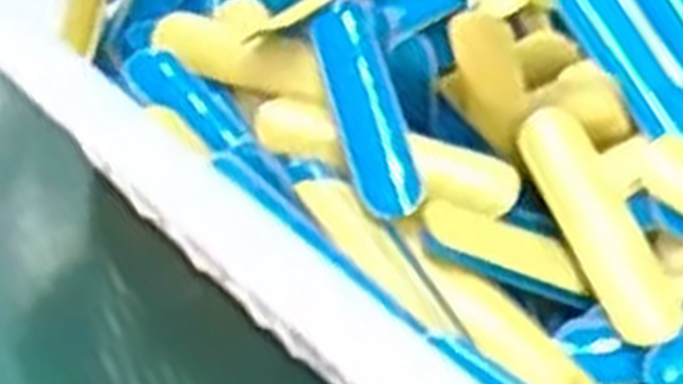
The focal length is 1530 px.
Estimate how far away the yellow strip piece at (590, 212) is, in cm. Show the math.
Edge pixels: (536, 108), (663, 342)
Real size: about 6.0 cm
Size in pixels = sqrt((663 - 536)^2 + (342 - 108)^2) = 266 px
Depth = focal length * real size / size in pixels = 1530 * 6.0 / 266 = 34.5 cm
